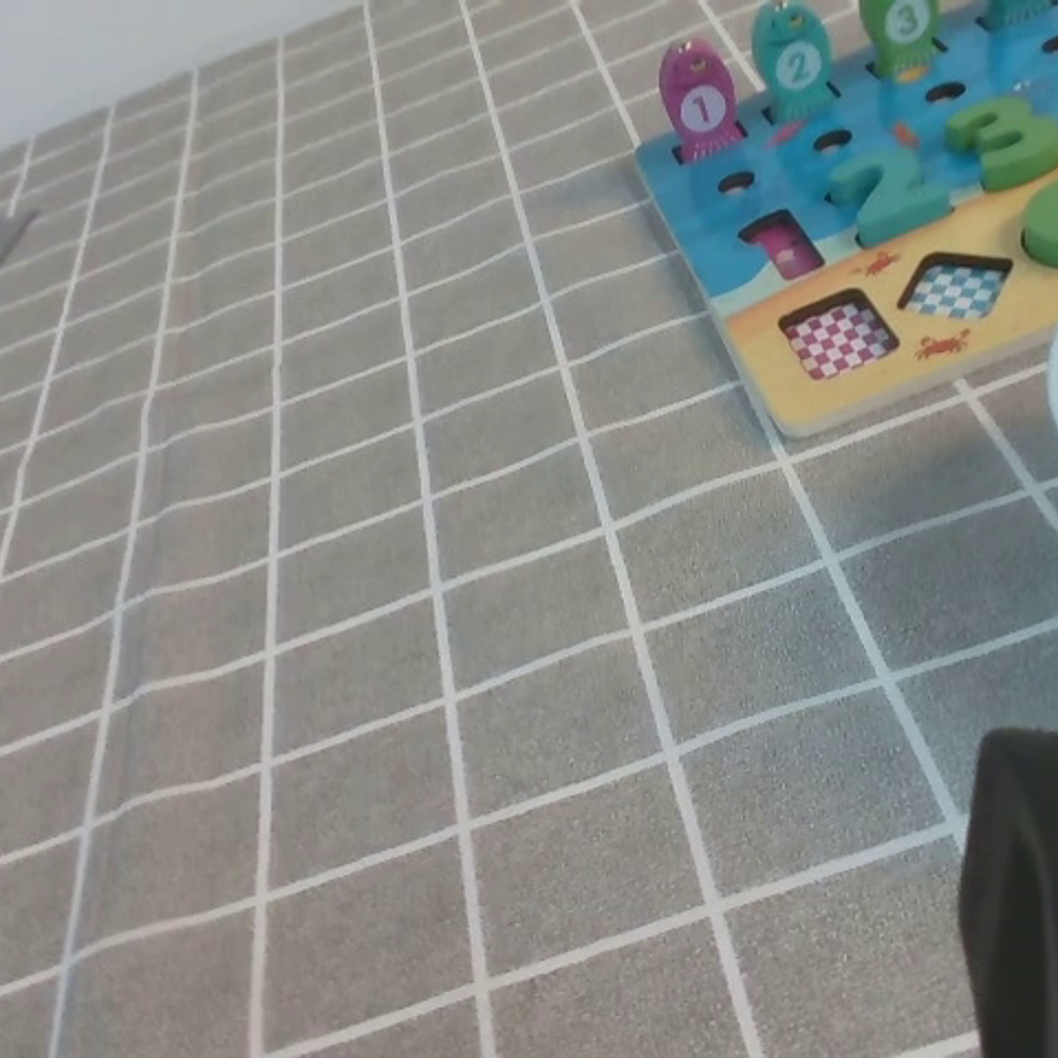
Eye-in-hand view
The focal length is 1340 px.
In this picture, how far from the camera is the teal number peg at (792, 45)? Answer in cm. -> Approx. 43.4 cm
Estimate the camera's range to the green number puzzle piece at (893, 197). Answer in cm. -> Approx. 38.0 cm
